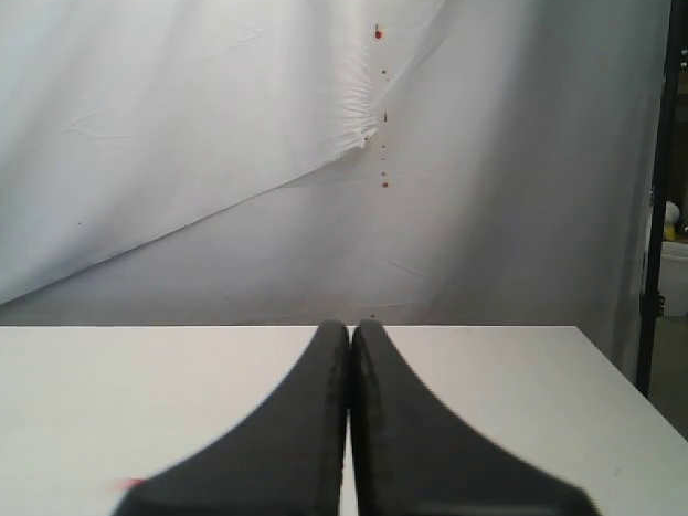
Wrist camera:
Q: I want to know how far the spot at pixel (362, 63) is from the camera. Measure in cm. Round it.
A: The spot at pixel (362, 63) sits about 90 centimeters away.
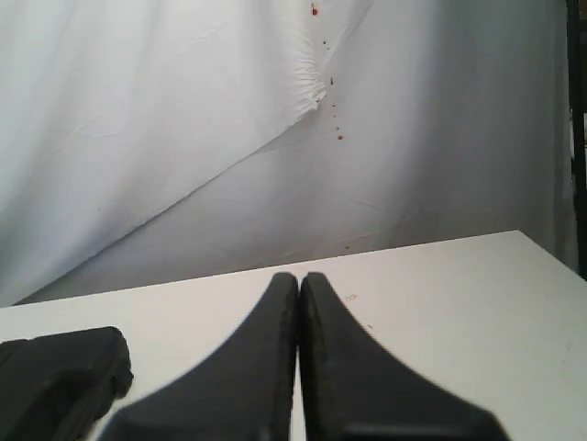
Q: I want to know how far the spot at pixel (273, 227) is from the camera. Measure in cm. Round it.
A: The spot at pixel (273, 227) sits about 101 centimeters away.
